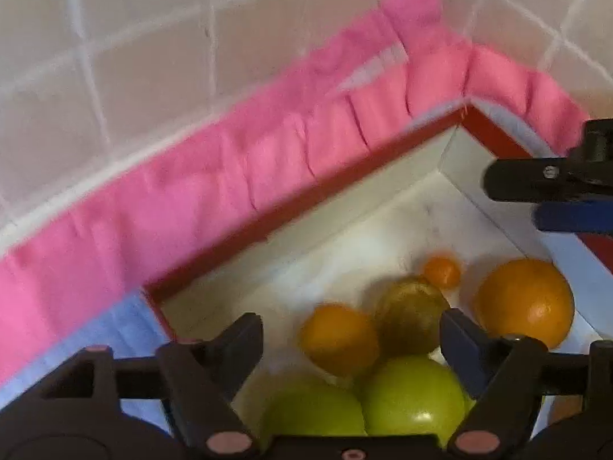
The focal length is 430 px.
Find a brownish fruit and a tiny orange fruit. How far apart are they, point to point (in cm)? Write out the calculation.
Brownish fruit: at (411, 320), depth ≈ 20.0 cm
Tiny orange fruit: at (442, 270), depth ≈ 23.6 cm
Difference across the image ≈ 3.0 cm
Depth difference = 23.6 - 20.0 = 3.6 cm
Distance = √(difference across the image² + depth difference²) = √(3.0² + 3.6²) = 4.7 cm
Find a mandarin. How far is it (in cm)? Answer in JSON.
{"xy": [338, 338], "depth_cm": 18.2}
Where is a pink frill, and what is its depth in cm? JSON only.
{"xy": [180, 200], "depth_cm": 23.0}
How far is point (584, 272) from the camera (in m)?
0.25
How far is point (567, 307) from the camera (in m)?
0.20
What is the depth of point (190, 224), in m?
0.23
